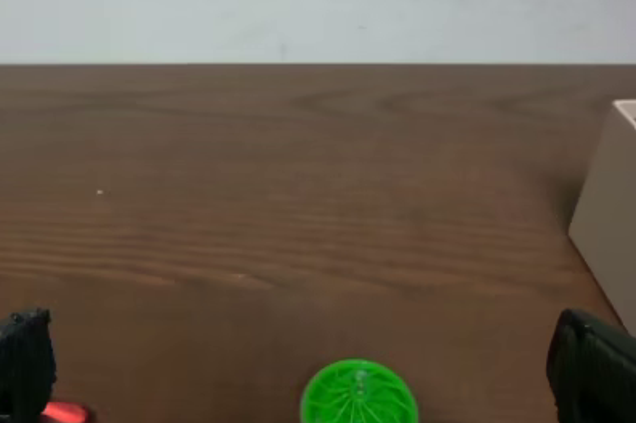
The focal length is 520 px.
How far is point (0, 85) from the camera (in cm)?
58.0
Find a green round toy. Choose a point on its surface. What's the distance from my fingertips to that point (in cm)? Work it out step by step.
Where the fingertips would meet: pixel (288, 337), depth ≈ 9.5 cm
Green round toy: pixel (359, 407), depth ≈ 22.4 cm
Ahead = object depth - fingertip depth = 22.4 - 9.5 = 12.9 cm
Right of the fingertips ≈ 2.9 cm
Down from the fingertips ≈ 7.6 cm
Straight-line distance = sqrt(ahead^2 + right^2 + down^2) = sqrt(12.9^2 + 2.9^2 + 7.6^2) = 15.3 cm
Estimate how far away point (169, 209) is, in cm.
38.7
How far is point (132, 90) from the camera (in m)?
0.560
